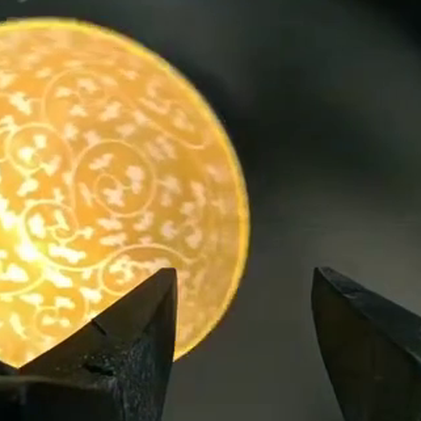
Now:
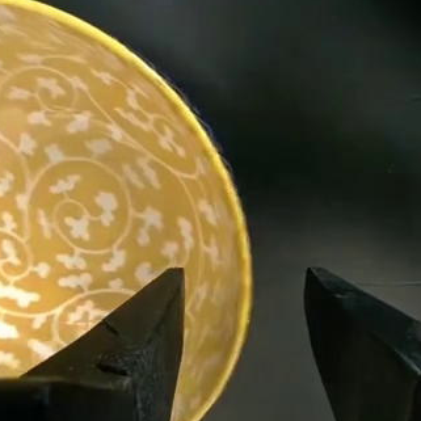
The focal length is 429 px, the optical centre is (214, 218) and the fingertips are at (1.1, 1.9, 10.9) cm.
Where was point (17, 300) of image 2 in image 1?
[68, 258]
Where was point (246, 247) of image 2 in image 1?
[244, 203]
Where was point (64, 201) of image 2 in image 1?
[102, 175]
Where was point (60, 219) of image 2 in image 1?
[99, 190]
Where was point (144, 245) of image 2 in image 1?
[167, 207]
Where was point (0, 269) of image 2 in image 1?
[53, 234]
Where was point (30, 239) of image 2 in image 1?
[76, 208]
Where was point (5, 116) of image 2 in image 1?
[53, 110]
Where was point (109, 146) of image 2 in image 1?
[134, 128]
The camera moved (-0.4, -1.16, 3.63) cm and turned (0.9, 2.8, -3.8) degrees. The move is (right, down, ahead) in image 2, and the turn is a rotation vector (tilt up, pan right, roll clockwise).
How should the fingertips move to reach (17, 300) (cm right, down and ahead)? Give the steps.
In image 1: (68, 258)
Lens distortion: small
With the camera's turn undone = (68, 258) rotated by (-0.9, -2.8, 3.8) degrees = (41, 255)
Parallax in y = 255 - 300 = -45 px
Pixels from centre = 255 - 218 = 37 px
Depth = (focal length * move down - pixels from centre * move ahead) / parallax = (429 * (-1.16) - 37 * 3.63) / (-45) = (-497.64 - 134.31) / (-45) = -631.95 / (-45) = 14.0 cm
Right of the camera = (x - centre x) * depth / focal length = (17 - 214) * 14.0 / 429 = -6.4 cm
Down from the camera = (y - centre y) * depth / focal length = (300 - 218) * 14.0 / 429 = 2.7 cm
Offset = (right, down, depth) - fingertips = (-6.4, 2.7, 14.0) - (1.1, 1.9, 10.9) = (-7.5, 0.8, 3.1) cm
Between the fingers? no
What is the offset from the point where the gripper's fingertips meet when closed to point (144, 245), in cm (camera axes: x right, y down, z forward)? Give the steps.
In image 1: (167, 207)
Lens distortion: small
With the camera's turn undone = (167, 207) rotated by (-0.9, -2.8, 3.8) degrees = (146, 210)
Parallax in y = 210 - 245 = -35 px
Pixels from centre = 210 - 218 = -8 px
Depth = (focal length * move down - pixels from centre * move ahead) / parallax = (429 * (-1.16) - (-8) * 3.63) / (-35) = (-497.64 - (-29.04)) / (-35) = -468.6 / (-35) = 13.4 cm
Right of the camera = (x - centre x) * depth / focal length = (144 - 214) * 13.4 / 429 = -2.2 cm
Down from the camera = (y - centre y) * depth / focal length = (245 - 218) * 13.4 / 429 = 0.8 cm
Offset = (right, down, depth) - fingertips = (-2.2, 0.8, 13.4) - (1.1, 1.9, 10.9) = (-3.3, -1.1, 2.5) cm
Between the fingers? no
